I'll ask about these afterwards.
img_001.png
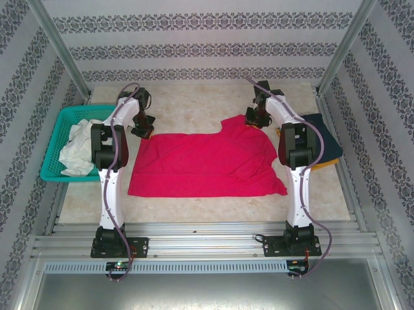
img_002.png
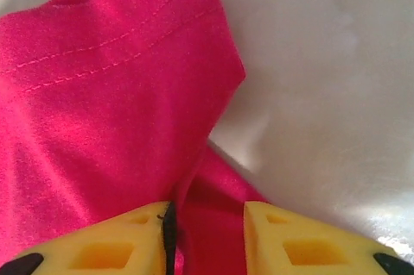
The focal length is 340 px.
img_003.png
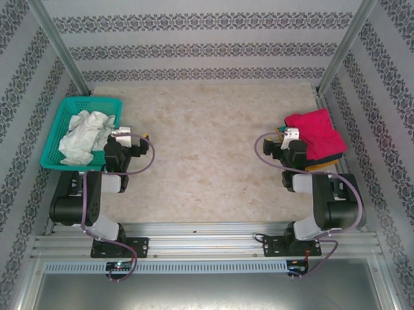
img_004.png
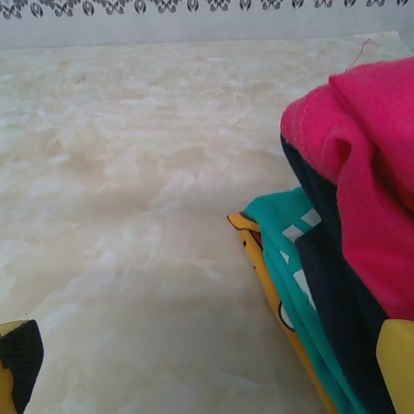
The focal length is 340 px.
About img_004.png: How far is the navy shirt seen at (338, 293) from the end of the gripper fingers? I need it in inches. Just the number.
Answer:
2.4
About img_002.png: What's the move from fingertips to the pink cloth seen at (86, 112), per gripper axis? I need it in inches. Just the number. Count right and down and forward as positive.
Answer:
[-1.3, -1.0, 0.5]
